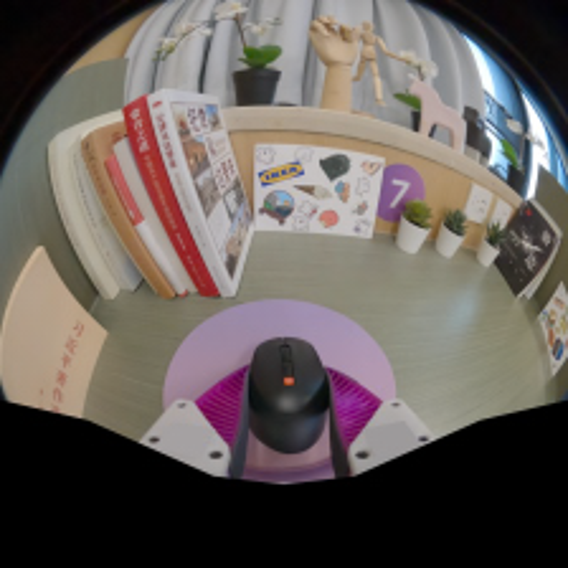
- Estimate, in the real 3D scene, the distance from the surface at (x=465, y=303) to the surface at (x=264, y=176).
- 393 mm.
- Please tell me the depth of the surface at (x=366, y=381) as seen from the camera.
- 191 mm.
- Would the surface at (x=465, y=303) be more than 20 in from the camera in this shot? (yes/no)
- No.
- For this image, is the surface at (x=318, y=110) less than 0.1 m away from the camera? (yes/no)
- No.
